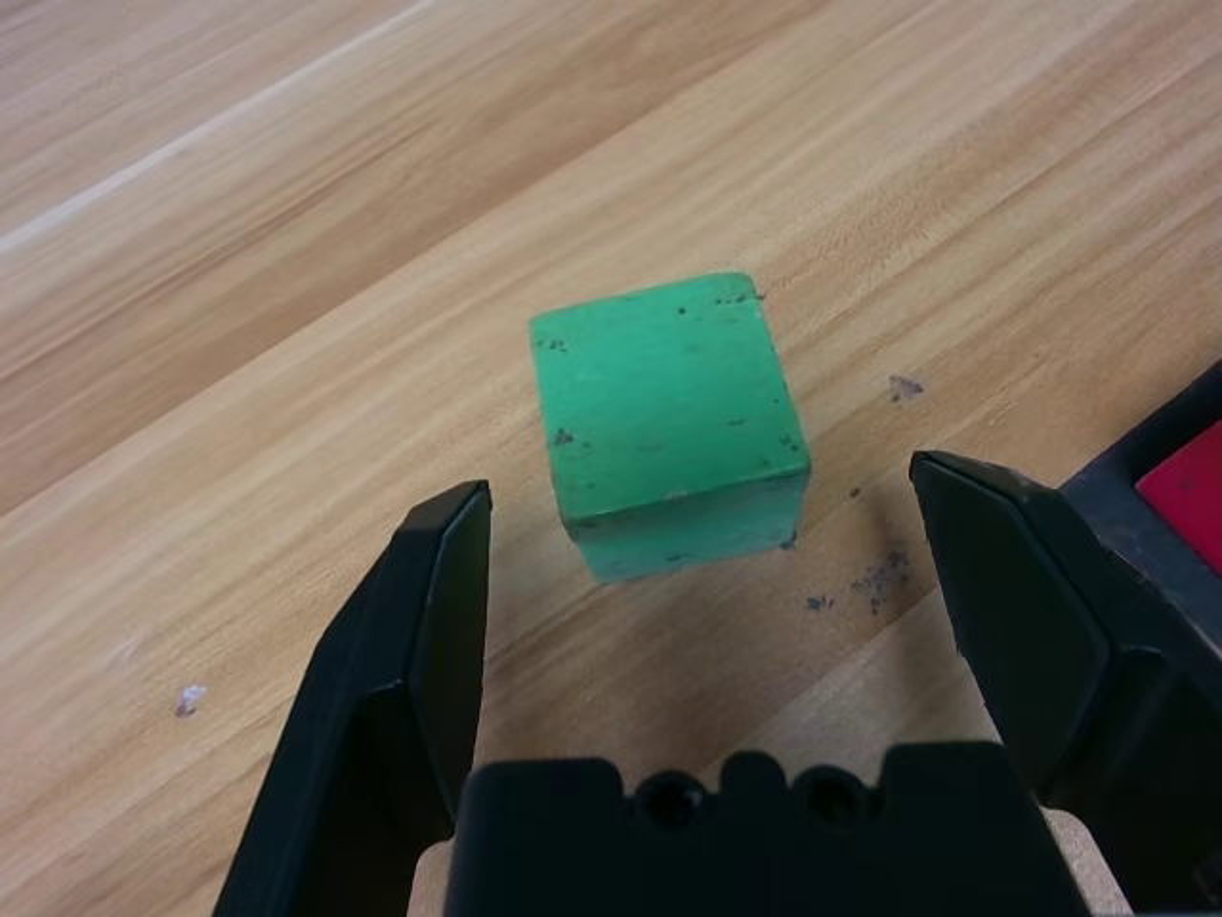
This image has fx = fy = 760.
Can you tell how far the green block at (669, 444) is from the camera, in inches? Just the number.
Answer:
4.7
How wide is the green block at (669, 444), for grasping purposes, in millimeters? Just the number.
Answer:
40
